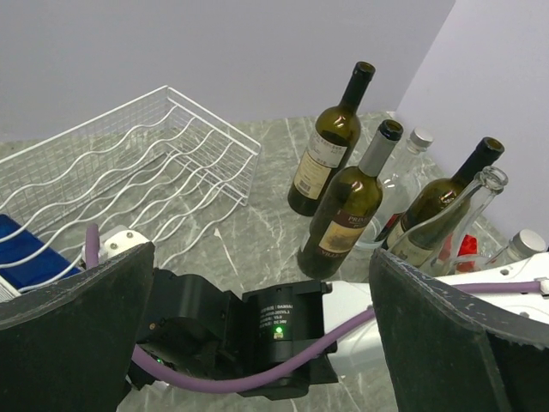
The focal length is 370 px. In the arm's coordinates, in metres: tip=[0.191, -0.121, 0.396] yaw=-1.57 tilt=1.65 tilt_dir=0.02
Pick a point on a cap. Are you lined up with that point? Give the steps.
Cap: at (527, 242)
Where the gripper would land if lowered straight down: below the picture
Gap right in the picture ~ 0.349 m
Gap up in the picture ~ 0.182 m
Picture right, in the arm's axes = (cos(yaw), sin(yaw)) = (cos(-1.57), sin(-1.57)) = (0.001, -1.000)
Picture up, in the arm's axes = (-sin(yaw), cos(yaw)) = (1.000, 0.001)
Move = gap right * picture right + gap up * picture up = 0.349 * (0.001, -1.000) + 0.182 * (1.000, 0.001) = (0.182, -0.349) m
Target = tip + move = (0.191, -0.121) + (0.182, -0.349) = (0.373, -0.470) m
Length of the move = sqrt(0.182**2 + (-0.349)**2) = 0.394 m
Lined up (within 0.02 m)? 0.394 >= 0.02, so no
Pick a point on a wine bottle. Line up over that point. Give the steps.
Wine bottle: at (442, 190)
Where the gripper would land if lowered straight down: below the picture
Gap right in the picture ~ 0.287 m
Gap up in the picture ~ 0.283 m
Picture right, in the arm's axes = (cos(yaw), sin(yaw)) = (cos(-1.57), sin(-1.57)) = (0.001, -1.000)
Picture up, in the arm's axes = (-sin(yaw), cos(yaw)) = (1.000, 0.001)
Move = gap right * picture right + gap up * picture up = 0.287 * (0.001, -1.000) + 0.283 * (1.000, 0.001) = (0.283, -0.287) m
Target = tip + move = (0.191, -0.121) + (0.283, -0.287) = (0.474, -0.408) m
Length of the move = sqrt(0.283**2 + (-0.287)**2) = 0.403 m
Already lined up (within 0.02 m)? 0.403 >= 0.02, so no
